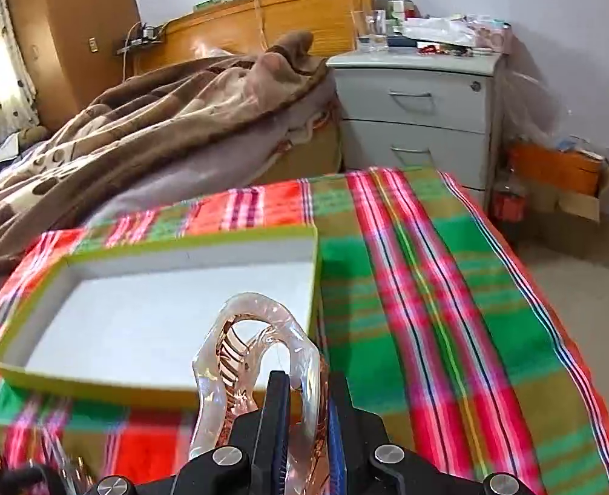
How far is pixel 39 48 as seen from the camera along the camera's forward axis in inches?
61.31

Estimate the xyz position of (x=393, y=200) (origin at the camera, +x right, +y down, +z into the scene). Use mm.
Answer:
(90, -48, 370)

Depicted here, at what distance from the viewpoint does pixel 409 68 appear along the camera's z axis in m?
0.750

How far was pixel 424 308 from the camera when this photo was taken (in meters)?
0.246

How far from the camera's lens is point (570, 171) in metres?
0.845

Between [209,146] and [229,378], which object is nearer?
[229,378]

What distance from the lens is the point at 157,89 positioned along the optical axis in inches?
49.87

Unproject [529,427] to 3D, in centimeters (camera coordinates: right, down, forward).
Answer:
(12.6, 9.6, 16.2)

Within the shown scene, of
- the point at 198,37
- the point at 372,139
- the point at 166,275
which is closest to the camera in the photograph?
the point at 166,275

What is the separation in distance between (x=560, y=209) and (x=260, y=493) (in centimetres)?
112.8

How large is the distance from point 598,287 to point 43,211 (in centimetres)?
137.4

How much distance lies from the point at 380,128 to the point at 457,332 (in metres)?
0.750

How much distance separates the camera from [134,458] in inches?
7.17

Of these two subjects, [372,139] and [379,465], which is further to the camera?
[372,139]

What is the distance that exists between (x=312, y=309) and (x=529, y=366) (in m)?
0.143

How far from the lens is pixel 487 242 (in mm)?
294

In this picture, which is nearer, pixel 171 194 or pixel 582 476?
pixel 582 476

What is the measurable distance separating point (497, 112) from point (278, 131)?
1.747ft

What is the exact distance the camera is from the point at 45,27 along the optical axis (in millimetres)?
1399

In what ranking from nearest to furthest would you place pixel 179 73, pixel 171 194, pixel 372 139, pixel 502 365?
pixel 502 365
pixel 171 194
pixel 372 139
pixel 179 73

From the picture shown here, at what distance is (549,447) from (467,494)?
5.75 inches

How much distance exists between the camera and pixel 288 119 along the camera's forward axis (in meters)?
0.837

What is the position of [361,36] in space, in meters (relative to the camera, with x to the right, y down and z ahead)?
(0.143, -0.542, 0.833)
